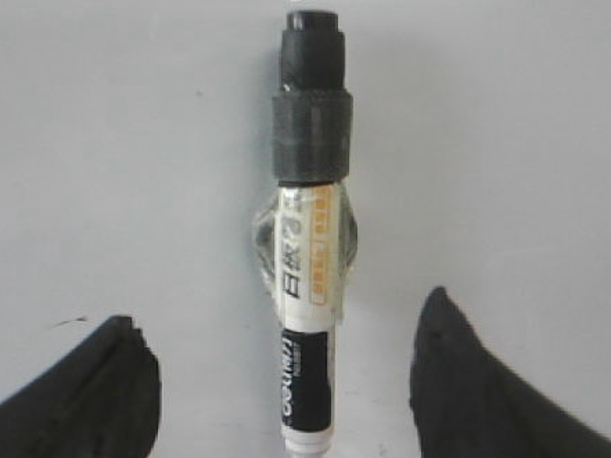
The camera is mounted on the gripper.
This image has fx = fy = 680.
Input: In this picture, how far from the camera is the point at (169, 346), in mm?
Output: 204 mm.
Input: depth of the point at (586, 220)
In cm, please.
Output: 20.5 cm.
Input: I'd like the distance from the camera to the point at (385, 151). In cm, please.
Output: 19.3 cm.
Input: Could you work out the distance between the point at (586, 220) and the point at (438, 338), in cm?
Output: 11.4 cm.
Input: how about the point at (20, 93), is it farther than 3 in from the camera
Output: Yep.
